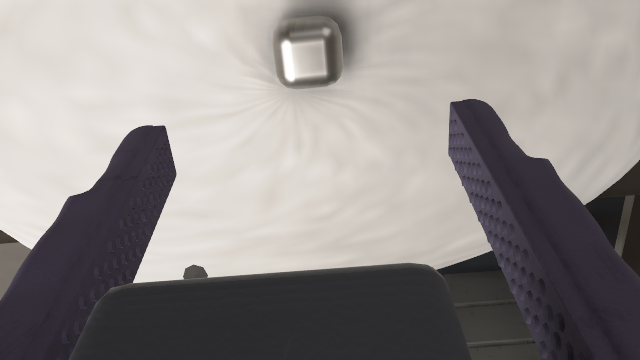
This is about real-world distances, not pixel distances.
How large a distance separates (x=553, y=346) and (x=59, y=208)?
0.25 metres

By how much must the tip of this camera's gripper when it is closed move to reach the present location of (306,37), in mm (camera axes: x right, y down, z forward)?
(-2, -43, 53)

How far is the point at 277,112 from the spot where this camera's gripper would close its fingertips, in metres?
0.09

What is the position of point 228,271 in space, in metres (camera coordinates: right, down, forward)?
(-0.048, 0.048, 0.300)

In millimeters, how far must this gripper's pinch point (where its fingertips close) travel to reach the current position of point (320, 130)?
91

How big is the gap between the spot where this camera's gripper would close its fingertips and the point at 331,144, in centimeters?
9.4

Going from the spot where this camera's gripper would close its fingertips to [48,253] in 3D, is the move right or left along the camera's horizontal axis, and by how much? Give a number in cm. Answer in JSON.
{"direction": "left", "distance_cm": 5.0}

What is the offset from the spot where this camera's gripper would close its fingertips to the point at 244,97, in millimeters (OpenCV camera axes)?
(-30, -24, 82)

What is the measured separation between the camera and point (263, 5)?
9.22 inches

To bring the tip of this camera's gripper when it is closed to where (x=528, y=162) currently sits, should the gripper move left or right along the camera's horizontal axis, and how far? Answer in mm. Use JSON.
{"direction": "right", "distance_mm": 49}

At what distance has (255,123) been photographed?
25.6cm

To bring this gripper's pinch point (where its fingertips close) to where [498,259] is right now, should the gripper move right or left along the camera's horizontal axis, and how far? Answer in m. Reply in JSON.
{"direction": "right", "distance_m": 0.041}

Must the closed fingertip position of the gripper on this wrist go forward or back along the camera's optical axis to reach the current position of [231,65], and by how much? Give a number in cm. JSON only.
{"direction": "forward", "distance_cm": 7.6}

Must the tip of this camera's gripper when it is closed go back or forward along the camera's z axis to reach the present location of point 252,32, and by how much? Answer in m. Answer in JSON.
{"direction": "forward", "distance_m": 0.070}

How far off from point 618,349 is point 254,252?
22.6 centimetres

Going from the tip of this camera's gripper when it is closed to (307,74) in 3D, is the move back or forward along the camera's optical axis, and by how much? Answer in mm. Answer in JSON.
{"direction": "forward", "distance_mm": 59}

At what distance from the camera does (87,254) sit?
11.2 centimetres

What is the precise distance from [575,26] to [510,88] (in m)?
0.04

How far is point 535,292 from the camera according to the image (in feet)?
0.34

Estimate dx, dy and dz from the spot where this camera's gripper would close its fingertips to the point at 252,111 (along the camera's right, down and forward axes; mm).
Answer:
(-27, -18, 85)
